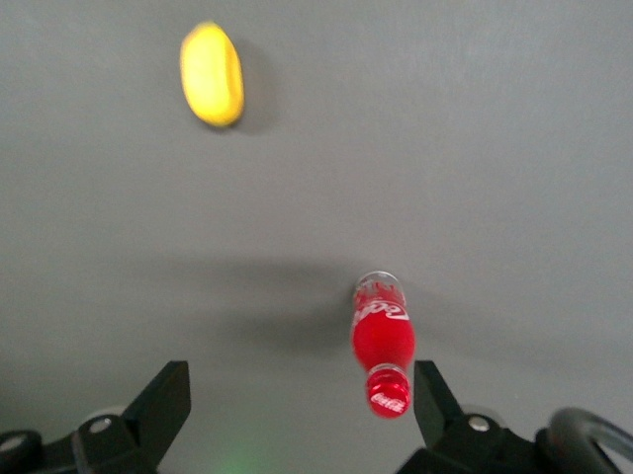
Give the pixel coordinates of a bottle. If something is missing from the image, reply "NOT_FOUND". Answer: (383, 341)
